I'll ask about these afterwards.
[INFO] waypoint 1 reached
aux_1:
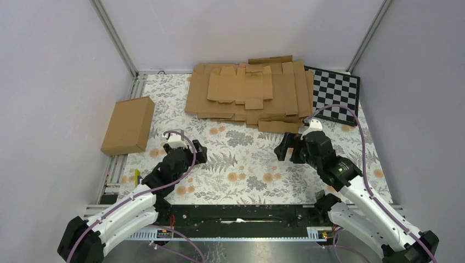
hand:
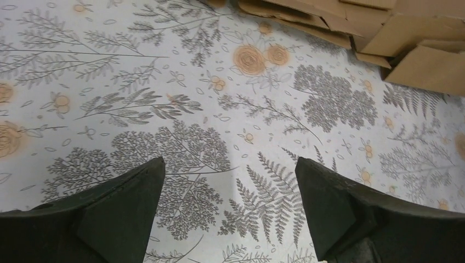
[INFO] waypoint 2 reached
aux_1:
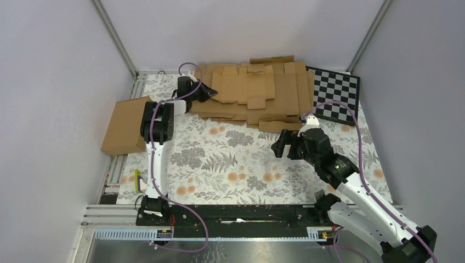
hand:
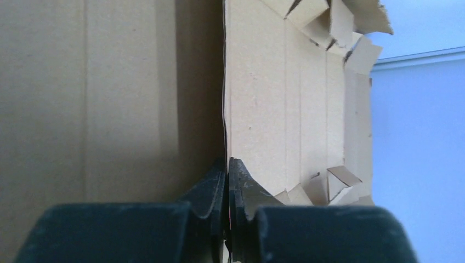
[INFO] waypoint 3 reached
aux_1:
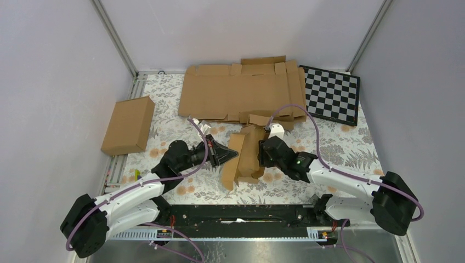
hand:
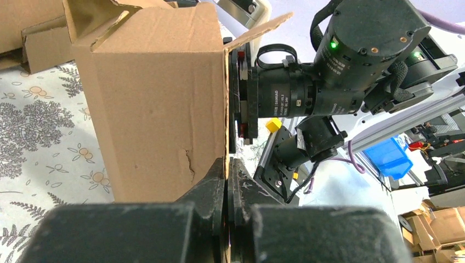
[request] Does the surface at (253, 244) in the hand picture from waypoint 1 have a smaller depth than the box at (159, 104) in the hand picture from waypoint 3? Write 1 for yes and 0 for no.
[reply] 0
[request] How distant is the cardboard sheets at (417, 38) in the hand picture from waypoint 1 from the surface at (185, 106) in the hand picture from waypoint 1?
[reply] 30.6 cm
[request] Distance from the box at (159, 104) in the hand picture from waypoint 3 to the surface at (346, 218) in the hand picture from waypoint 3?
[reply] 14.0 cm
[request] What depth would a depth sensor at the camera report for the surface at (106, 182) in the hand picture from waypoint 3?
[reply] 28.5 cm
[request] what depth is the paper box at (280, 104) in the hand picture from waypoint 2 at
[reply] 22.4 cm
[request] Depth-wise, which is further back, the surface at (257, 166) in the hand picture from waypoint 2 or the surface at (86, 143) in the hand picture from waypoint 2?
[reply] the surface at (257, 166) in the hand picture from waypoint 2
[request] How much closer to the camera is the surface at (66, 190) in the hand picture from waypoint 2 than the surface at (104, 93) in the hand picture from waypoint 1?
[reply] 12.6 cm
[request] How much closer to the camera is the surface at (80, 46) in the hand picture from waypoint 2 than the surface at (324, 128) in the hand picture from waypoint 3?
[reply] 34.5 cm
